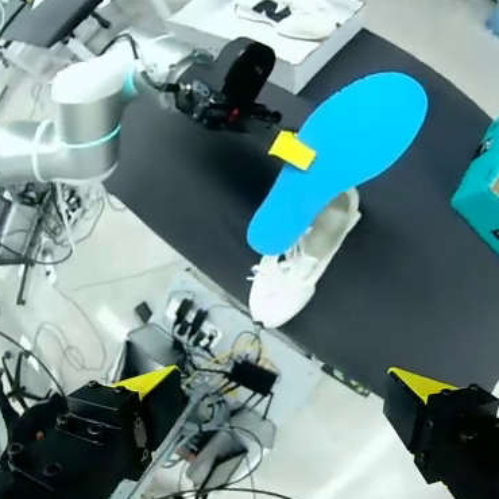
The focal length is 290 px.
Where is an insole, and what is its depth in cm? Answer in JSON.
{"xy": [368, 123], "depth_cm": 22.6}
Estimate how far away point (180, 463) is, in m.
1.356
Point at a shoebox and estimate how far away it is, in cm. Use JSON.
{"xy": [290, 74], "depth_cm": 46.3}
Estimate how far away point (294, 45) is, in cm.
51.8
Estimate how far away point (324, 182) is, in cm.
27.3
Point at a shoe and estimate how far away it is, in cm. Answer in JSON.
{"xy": [285, 278], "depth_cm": 45.8}
